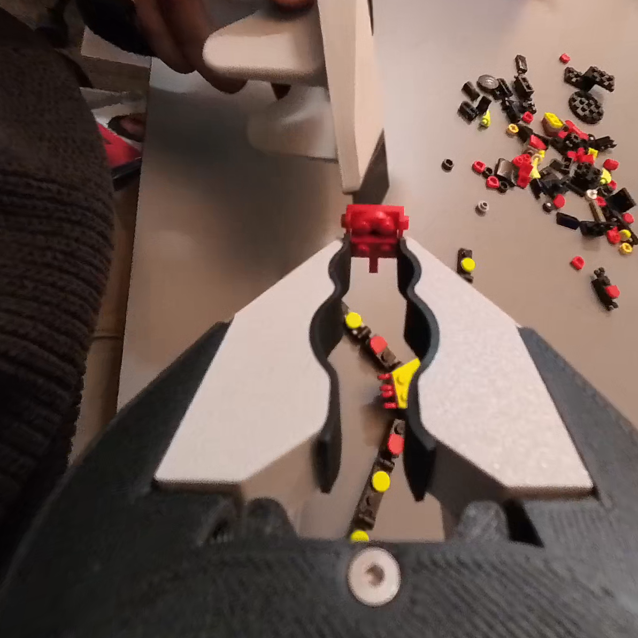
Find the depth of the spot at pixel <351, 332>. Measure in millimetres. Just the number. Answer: 222
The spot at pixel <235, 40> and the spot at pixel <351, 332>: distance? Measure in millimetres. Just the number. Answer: 136
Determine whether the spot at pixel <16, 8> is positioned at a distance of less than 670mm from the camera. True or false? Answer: False.
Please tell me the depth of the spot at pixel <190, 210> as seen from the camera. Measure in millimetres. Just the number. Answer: 228
